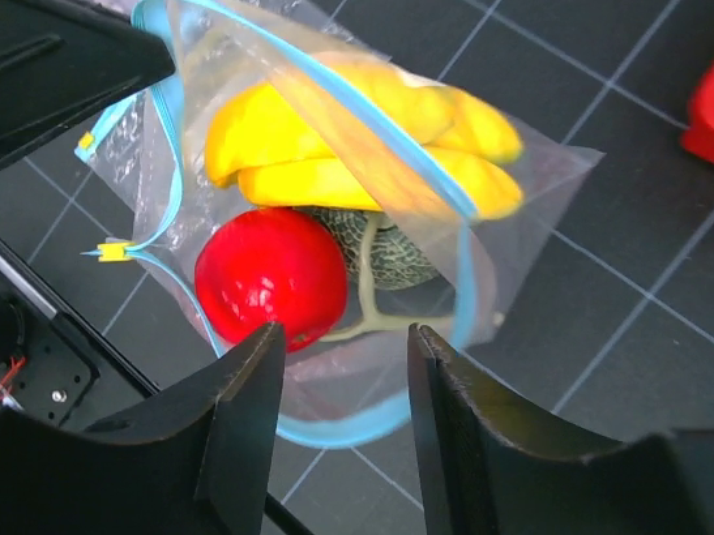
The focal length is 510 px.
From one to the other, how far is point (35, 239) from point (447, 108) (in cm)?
40.3

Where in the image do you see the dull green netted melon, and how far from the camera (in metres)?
[384,252], 0.284 metres

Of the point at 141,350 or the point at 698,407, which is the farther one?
the point at 141,350

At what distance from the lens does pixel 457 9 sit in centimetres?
39.3

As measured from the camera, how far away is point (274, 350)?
0.129 metres

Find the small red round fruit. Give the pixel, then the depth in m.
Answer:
(270, 273), 0.231 m

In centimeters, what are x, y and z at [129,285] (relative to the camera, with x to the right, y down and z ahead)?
(-19.5, 1.5, 43.5)

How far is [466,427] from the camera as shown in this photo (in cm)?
7.9

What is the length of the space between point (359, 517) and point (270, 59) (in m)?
0.330

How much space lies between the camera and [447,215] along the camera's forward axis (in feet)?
0.648

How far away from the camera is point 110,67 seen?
169 mm

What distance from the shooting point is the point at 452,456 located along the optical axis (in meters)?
0.089

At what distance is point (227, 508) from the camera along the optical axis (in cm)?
8.3

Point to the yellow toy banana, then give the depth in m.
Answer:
(351, 144), 0.188 m

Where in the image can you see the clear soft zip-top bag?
(547, 184)

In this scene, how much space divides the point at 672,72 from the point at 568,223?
0.416 ft

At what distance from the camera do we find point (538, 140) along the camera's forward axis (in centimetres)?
36.9

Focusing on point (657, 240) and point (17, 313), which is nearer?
point (657, 240)

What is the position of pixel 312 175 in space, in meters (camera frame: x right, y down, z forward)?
(-0.020, -0.041, 0.226)

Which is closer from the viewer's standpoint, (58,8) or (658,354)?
(58,8)

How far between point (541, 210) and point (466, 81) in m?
0.115
